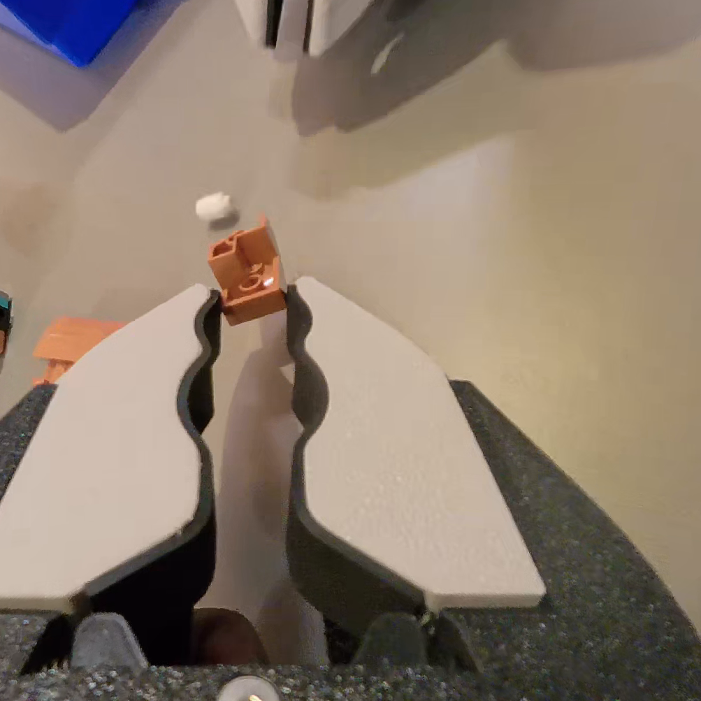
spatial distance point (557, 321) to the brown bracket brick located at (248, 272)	7.6 cm
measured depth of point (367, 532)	7.2 cm
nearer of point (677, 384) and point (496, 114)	Point (677, 384)
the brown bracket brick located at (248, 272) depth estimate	14.4 cm
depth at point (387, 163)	17.1 cm
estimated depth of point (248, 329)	16.6 cm
